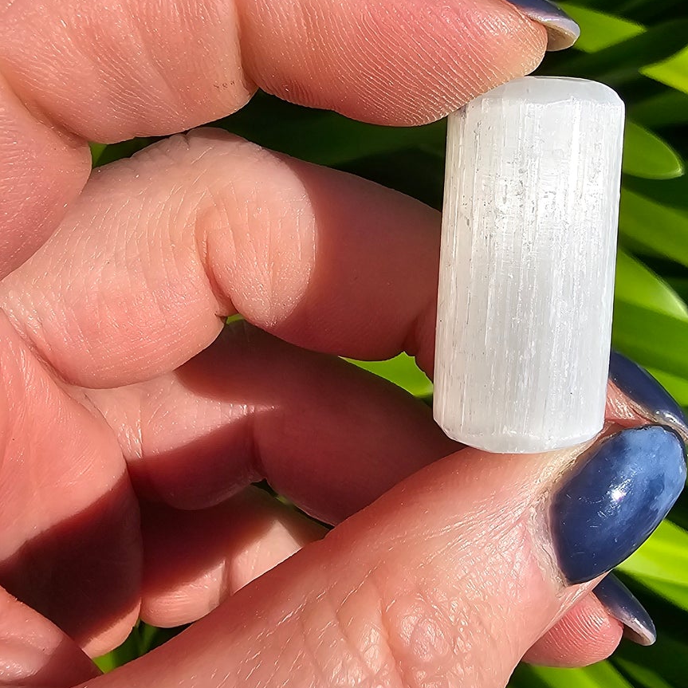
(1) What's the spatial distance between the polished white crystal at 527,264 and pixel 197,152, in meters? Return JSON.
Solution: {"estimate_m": 0.052}
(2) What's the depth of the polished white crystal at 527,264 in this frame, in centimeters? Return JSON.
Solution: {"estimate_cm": 10.4}
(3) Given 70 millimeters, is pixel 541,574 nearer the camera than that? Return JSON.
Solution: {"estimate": false}
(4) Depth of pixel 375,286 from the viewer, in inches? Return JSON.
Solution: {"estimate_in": 5.5}
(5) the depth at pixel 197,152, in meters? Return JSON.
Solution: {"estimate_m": 0.141}
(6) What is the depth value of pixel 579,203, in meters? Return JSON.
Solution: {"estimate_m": 0.104}
